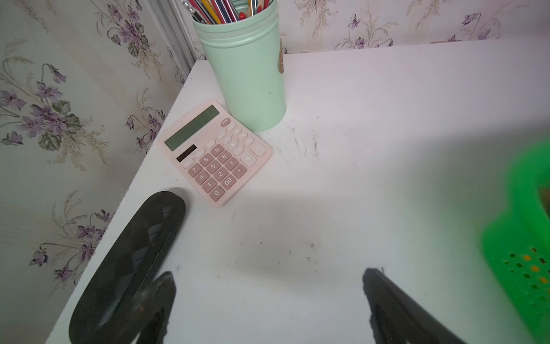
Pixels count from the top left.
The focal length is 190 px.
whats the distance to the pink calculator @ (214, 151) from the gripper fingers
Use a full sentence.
The pink calculator @ (214, 151) lies roughly 22.8 centimeters from the fingertips.

